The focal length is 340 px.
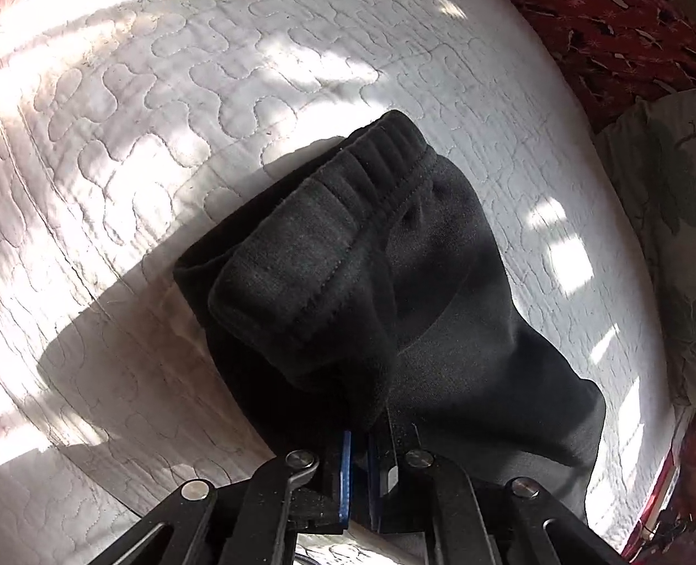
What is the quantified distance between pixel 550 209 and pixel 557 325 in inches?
3.47

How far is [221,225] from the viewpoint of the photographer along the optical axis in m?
0.122

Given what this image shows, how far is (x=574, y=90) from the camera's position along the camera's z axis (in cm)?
35.0

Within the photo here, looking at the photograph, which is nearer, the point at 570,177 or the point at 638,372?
the point at 570,177

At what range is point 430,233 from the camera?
0.506 feet

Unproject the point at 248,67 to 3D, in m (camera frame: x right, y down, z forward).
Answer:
(-0.048, -0.103, 0.133)

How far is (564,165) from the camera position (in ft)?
0.812

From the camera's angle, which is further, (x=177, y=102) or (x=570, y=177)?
(x=570, y=177)

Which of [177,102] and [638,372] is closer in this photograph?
[177,102]

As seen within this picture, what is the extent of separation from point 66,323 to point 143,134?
8.9 centimetres

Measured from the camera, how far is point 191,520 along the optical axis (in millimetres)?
53

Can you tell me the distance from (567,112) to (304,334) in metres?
0.370

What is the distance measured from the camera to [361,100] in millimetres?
151

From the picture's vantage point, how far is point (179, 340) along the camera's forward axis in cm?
12.3

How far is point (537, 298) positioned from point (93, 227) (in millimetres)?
254

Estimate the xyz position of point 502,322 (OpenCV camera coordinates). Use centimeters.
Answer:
(8.7, 2.1, 17.6)

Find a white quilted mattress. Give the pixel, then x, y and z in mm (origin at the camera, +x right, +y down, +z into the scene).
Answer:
(154,125), at (-81, -67, 115)

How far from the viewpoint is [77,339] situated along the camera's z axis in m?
0.114
